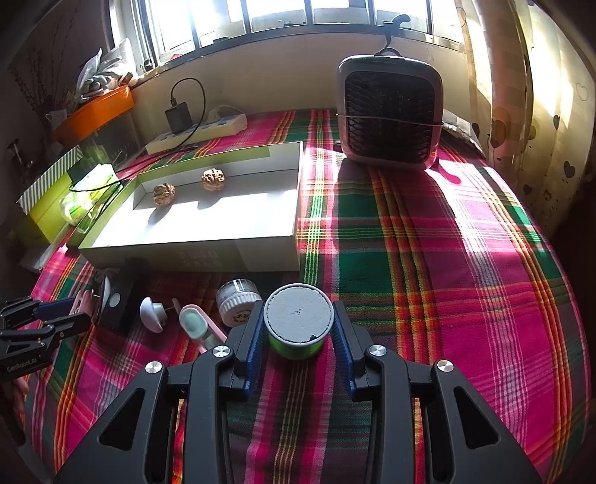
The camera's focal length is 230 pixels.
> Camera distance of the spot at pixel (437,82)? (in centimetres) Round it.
roughly 15 centimetres
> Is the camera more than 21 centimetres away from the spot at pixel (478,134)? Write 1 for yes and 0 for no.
1
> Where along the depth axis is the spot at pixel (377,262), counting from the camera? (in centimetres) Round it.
roughly 16 centimetres
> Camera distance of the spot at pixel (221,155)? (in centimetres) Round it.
roughly 25 centimetres
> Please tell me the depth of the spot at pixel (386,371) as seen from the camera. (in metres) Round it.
roughly 0.06 metres
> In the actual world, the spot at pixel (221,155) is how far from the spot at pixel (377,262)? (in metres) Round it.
roughly 0.21 metres
